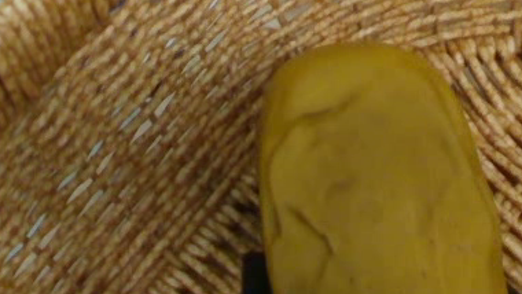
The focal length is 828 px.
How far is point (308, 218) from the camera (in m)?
0.16
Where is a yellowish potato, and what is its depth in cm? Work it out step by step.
Position in the image: (382, 282)
Opposite edges: (269, 281), (495, 203)
Size in the image = √((495 − 269)² + (281 − 203)²) = 239 px
True size ≈ 4.7 cm
Depth = focal length × true size ÷ size in the image = 828 × 4.7 ÷ 239 = 16.3 cm
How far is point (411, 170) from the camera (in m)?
0.16
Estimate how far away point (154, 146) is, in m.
0.21
